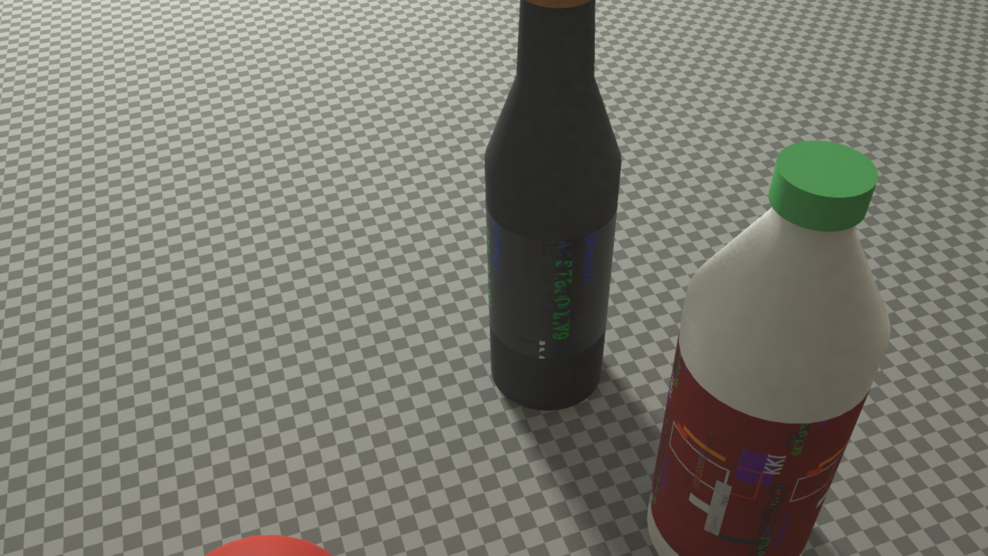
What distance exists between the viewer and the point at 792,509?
337mm

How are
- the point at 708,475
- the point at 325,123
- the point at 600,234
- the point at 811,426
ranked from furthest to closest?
the point at 325,123
the point at 600,234
the point at 708,475
the point at 811,426

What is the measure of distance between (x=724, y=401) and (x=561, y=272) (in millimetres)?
110

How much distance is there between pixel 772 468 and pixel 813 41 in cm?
53.1

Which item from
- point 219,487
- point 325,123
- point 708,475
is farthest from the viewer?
point 325,123

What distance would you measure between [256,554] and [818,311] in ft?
0.699

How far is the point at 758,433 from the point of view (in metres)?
0.306

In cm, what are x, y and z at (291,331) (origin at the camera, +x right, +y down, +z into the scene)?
(-11.6, 3.1, 50.3)

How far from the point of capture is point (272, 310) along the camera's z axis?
516 mm

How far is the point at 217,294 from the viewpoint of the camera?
52.7 centimetres

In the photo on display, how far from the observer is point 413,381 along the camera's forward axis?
474 millimetres

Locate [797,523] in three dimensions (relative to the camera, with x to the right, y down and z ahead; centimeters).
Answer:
(11.9, 9.6, 34.6)

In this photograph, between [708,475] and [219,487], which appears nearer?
[708,475]

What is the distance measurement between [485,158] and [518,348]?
0.328 ft

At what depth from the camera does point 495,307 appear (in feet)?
1.410

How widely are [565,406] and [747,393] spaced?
170mm

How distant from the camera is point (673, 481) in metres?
0.357

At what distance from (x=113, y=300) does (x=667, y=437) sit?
346 mm

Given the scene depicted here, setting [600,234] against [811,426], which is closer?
[811,426]

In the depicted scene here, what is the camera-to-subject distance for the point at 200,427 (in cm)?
45.4

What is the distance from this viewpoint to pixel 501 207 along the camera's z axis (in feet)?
1.250

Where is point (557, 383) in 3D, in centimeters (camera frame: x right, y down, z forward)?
(3.2, 5.3, 44.3)
